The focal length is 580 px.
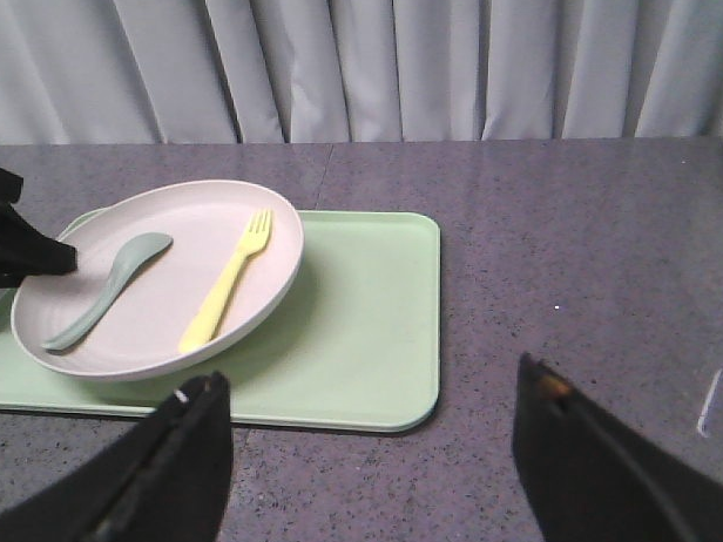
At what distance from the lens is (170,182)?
0.694 metres

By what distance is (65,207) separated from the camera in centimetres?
65.5

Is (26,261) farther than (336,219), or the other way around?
(336,219)

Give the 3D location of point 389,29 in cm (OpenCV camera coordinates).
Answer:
(3.3, -28.5, 67.9)

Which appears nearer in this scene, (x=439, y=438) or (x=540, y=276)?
(x=439, y=438)

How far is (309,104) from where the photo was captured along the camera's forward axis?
2.436 ft

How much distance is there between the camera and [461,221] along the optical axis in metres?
0.592

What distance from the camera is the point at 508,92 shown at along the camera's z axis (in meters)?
0.703

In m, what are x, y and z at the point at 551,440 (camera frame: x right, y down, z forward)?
(0.031, 0.028, 0.097)

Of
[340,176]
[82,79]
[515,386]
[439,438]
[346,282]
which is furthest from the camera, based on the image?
[82,79]

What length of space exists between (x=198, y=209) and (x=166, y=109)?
0.874ft

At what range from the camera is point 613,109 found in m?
0.708

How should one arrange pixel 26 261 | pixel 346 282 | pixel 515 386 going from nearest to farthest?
pixel 515 386, pixel 26 261, pixel 346 282

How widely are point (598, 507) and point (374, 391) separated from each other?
33.4cm

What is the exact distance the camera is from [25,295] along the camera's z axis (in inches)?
17.71

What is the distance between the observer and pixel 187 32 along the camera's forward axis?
69.2 centimetres

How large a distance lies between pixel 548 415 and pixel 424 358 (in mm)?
338

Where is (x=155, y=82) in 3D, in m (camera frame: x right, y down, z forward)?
(-0.263, -0.240, 0.734)

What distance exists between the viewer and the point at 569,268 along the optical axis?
0.519m

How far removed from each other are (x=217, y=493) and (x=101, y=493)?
0.121ft

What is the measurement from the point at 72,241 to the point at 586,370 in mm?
432

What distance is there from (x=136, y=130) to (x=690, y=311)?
68.7 centimetres

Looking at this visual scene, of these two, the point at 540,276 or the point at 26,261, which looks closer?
the point at 26,261
